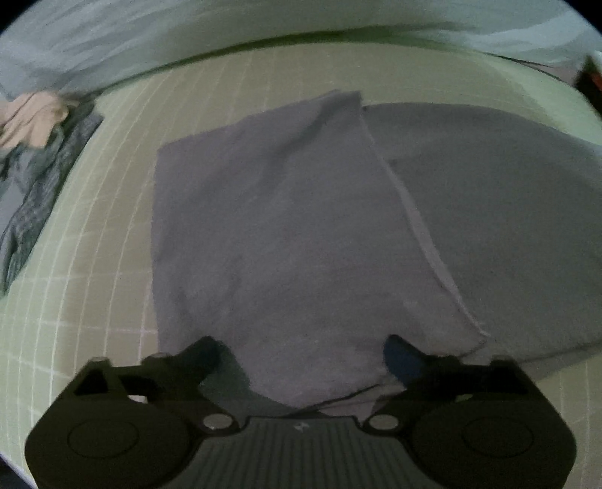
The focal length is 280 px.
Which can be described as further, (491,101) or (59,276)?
(491,101)

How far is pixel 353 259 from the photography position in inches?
6.74

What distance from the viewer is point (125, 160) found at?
10.25 inches

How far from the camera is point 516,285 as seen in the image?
0.484ft

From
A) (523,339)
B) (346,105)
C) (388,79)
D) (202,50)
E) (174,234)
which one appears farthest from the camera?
(202,50)

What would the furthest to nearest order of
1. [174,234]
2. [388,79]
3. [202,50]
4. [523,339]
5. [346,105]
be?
[202,50] → [388,79] → [346,105] → [174,234] → [523,339]

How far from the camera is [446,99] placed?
0.24 metres

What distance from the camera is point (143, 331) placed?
0.17 m

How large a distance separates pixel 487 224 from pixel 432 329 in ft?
0.30

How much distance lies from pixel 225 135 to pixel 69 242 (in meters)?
0.20

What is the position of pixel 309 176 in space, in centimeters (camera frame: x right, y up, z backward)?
(0.8, 7.0, -20.2)

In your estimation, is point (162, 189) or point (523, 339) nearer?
point (523, 339)

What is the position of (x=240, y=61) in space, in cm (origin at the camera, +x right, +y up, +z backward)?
(-8.8, 31.5, -32.9)

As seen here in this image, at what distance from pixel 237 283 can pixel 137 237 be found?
0.11 metres

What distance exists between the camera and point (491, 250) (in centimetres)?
16.0

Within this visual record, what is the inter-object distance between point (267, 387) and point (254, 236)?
9.9 cm

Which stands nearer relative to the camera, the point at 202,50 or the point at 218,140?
the point at 218,140

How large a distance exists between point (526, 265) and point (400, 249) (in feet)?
0.33

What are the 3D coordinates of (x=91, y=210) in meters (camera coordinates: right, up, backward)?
(-0.223, 0.064, -0.235)

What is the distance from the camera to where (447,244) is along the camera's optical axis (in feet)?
0.54

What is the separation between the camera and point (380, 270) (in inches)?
6.52

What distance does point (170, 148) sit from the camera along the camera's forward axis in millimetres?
251

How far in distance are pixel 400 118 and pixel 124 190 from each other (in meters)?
0.28
